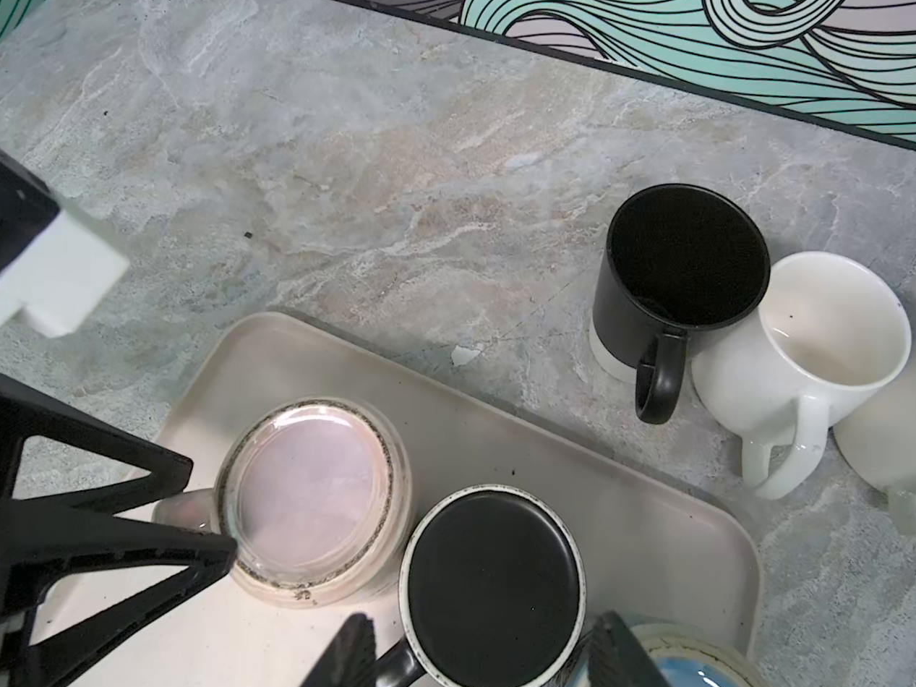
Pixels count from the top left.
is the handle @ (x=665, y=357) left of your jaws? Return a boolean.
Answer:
false
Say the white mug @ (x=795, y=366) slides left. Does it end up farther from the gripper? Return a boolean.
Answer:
false
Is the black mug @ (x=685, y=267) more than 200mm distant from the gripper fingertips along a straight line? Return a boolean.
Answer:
true
